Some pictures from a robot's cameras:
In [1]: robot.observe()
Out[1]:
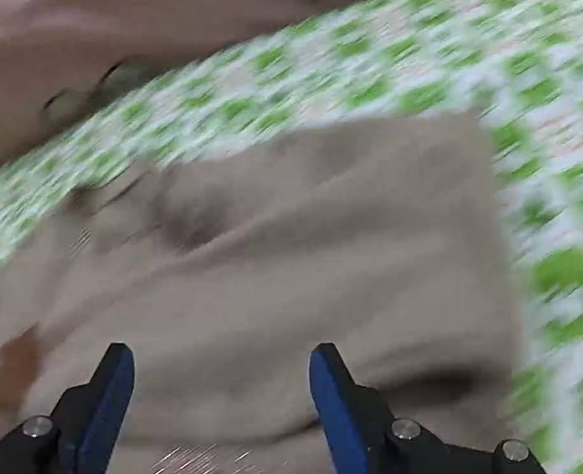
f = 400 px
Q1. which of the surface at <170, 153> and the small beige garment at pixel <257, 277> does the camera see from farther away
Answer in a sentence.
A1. That's the surface at <170, 153>.

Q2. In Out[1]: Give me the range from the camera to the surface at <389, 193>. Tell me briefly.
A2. 21.6 cm or so.

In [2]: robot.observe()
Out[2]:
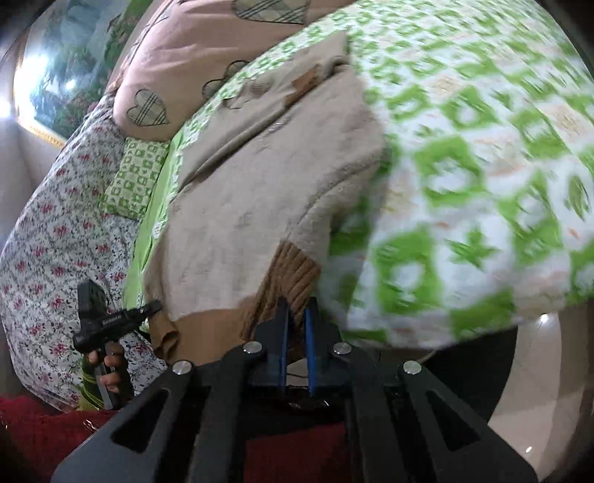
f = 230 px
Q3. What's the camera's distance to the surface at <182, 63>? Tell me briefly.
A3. Estimated at 45.4 cm.

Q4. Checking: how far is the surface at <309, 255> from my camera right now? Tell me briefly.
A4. 13.9 cm or so.

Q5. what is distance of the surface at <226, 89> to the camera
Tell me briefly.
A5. Around 52.2 cm.

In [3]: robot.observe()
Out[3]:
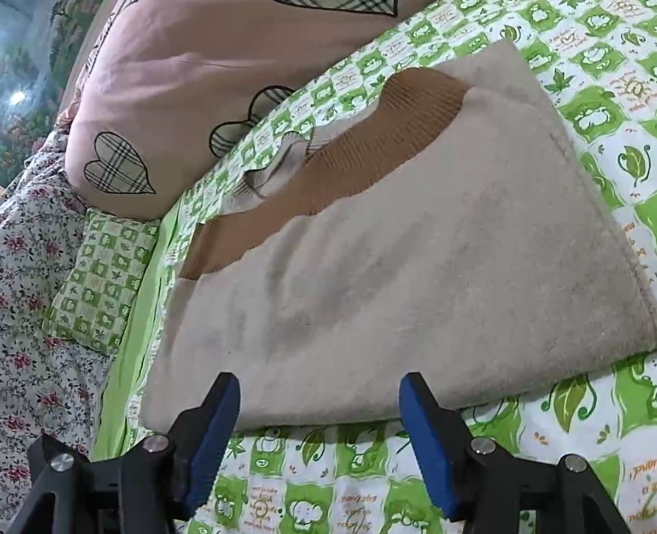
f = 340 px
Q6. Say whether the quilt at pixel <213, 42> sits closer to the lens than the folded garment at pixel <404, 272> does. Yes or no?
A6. no

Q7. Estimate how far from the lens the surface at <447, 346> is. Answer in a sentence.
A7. It's roughly 14.4 cm from the lens.

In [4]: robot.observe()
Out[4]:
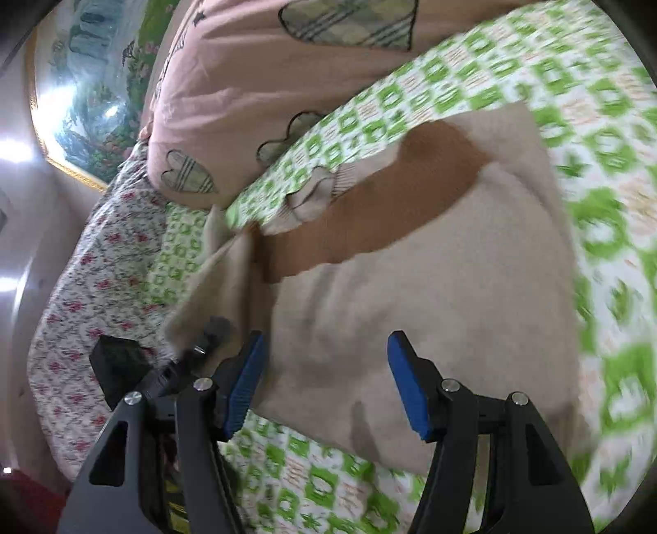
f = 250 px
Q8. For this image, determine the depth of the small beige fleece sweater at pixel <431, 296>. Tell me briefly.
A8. Looks like 15.9 cm.

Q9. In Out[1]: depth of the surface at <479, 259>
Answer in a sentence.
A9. The surface at <479, 259> sits about 16.2 cm away.

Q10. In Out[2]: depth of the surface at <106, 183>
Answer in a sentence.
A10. It's 64.9 cm away.

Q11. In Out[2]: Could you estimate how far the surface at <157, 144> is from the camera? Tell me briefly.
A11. Around 74.9 cm.

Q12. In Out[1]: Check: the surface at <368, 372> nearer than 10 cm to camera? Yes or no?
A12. no

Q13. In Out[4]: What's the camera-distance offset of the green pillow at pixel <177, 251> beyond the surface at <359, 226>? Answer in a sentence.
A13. The green pillow at pixel <177, 251> is farther by 46.6 cm.

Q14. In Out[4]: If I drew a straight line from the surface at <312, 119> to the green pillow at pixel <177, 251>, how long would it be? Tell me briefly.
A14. Estimated: 57.7 cm.

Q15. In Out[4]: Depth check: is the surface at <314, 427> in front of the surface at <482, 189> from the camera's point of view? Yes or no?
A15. no

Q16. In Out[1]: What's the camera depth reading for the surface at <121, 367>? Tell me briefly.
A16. 9.7 cm, roughly.

